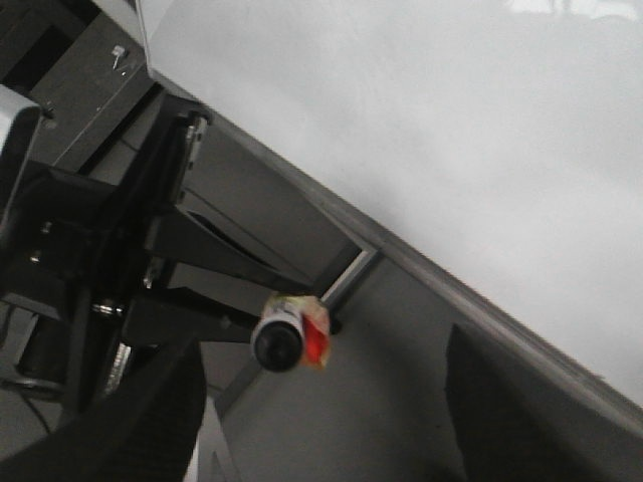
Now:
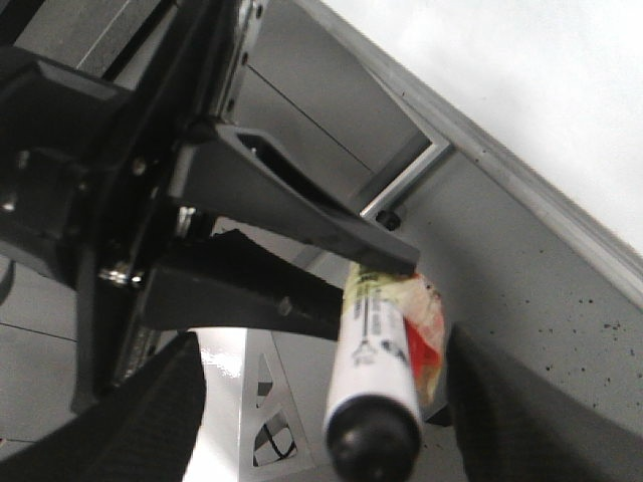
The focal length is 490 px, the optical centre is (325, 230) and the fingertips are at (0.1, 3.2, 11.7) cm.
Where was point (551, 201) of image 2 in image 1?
[431, 271]
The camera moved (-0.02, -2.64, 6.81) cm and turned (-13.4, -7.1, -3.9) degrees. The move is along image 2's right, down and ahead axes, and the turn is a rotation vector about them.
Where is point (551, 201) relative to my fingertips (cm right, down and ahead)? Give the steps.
In image 1: (431, 271)
Lens distortion: small
Corrected for the turn = (431, 271) rotated by (13.4, 7.1, 3.9) degrees = (499, 165)
Disparity in x = 499 - 551 = -52 px
Pixels from centre = 499 - 325 = 174 px
Depth = (focal length * move right - pixels from centre * move ahead) / disparity = (490 * (-0.02) - 174 * 6.81) / (-52) = (-9.8 - 1184.94) / (-52) = -1194.74 / (-52) = 23.0 cm
Right of the camera ≈ 10.4 cm
Down from the camera ≈ -1.4 cm
Offset = (right, down, depth) - fingertips = (10.4, -1.4, 23.0) - (0.1, 3.2, 11.7) = (10.3, -4.6, 11.3) cm
Is that point where the fingertips would close? no
